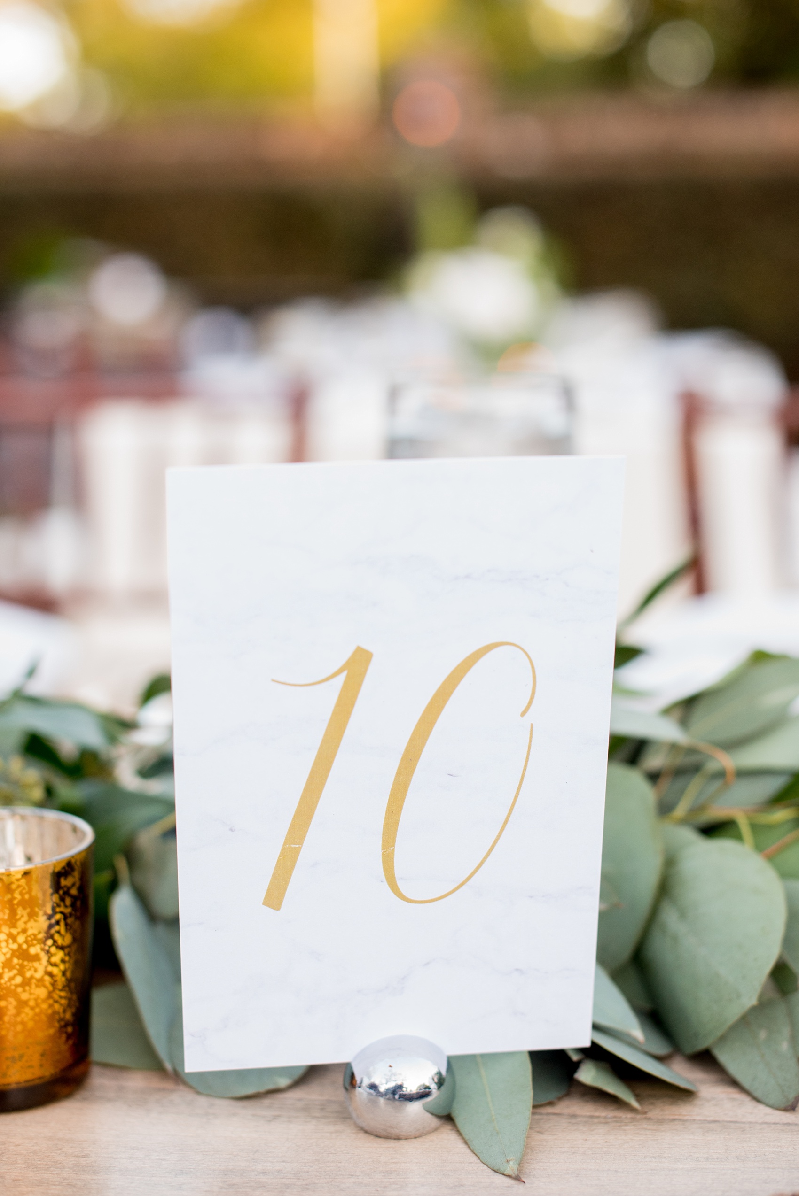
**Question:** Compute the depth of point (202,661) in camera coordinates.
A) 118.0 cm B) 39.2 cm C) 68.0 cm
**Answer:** B

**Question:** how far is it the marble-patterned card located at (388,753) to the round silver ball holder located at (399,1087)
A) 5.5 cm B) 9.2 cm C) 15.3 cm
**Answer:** B

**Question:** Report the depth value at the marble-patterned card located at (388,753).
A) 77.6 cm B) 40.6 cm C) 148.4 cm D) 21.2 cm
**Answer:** B

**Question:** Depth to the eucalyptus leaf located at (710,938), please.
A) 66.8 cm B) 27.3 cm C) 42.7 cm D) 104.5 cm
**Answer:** C

